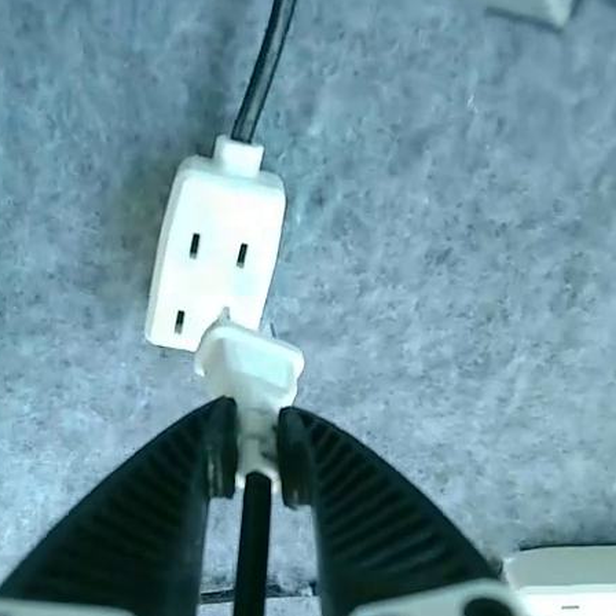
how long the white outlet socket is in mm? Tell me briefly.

Probably 54 mm.

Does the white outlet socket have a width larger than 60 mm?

No.

